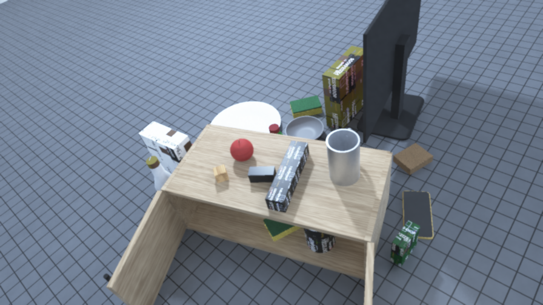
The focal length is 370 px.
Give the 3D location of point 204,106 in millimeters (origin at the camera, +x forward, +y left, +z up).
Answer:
(1439, 263, 182)

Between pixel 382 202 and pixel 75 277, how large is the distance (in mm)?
836

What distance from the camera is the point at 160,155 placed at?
3.574 ft

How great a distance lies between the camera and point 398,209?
0.970 m

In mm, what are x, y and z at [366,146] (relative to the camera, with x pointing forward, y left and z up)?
(1143, -298, 20)

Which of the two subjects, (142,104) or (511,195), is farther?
(142,104)

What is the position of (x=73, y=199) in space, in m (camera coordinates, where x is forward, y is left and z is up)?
(1.211, 0.656, -0.155)

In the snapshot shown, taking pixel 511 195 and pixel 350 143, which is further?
pixel 511 195

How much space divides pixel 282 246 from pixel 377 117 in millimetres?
447

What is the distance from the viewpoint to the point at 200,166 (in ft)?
3.128

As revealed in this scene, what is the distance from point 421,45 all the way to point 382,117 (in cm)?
46.4

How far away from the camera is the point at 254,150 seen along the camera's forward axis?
95.9 centimetres

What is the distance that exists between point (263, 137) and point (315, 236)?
299 mm

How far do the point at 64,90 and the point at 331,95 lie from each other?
4.280 feet

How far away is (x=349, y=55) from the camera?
1.135 m

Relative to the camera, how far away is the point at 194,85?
61.13 inches

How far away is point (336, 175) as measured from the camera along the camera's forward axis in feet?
2.662

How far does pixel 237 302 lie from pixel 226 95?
0.837 metres

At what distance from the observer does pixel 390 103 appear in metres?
1.246

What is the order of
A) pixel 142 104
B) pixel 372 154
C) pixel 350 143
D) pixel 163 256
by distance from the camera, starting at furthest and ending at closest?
pixel 142 104
pixel 163 256
pixel 372 154
pixel 350 143

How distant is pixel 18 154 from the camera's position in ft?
4.722

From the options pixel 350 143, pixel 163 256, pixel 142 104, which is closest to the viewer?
pixel 350 143
